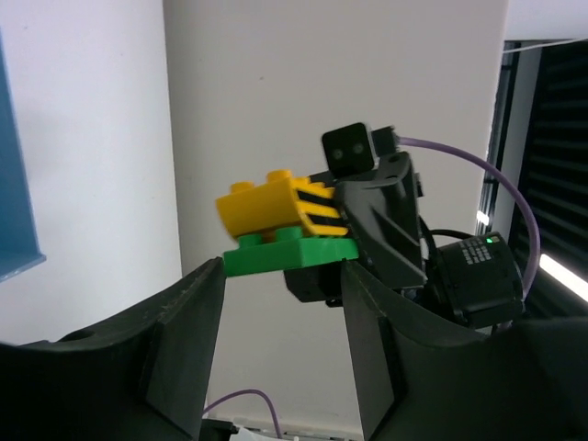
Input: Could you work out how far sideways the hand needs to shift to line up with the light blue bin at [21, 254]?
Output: Left: 20.4 centimetres.
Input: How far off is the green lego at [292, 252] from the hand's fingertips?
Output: Around 3.1 centimetres.
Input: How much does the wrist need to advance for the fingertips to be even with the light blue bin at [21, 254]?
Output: Around 7.5 centimetres.
